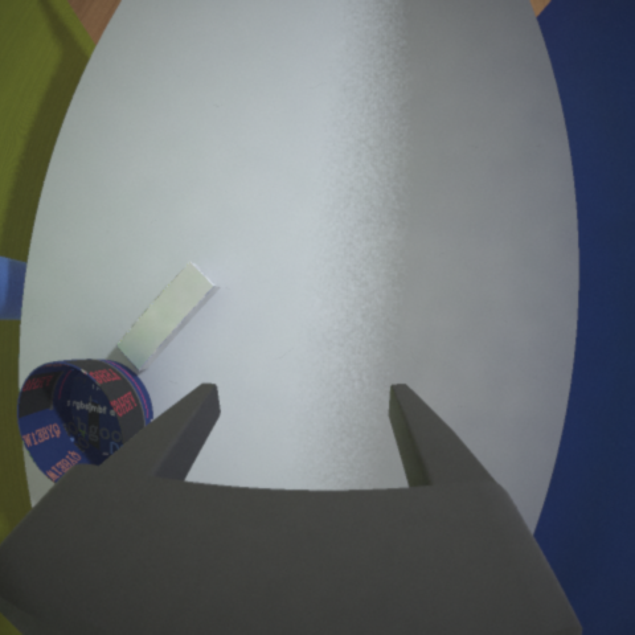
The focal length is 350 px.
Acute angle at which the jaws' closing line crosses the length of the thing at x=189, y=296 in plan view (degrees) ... 46
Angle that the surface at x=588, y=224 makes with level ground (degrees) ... 90
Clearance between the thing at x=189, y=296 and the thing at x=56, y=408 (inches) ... 0.4
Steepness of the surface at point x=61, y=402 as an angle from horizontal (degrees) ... 83
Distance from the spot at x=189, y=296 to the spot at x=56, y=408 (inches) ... 6.2
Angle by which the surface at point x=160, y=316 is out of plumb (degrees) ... 90
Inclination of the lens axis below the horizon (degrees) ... 85
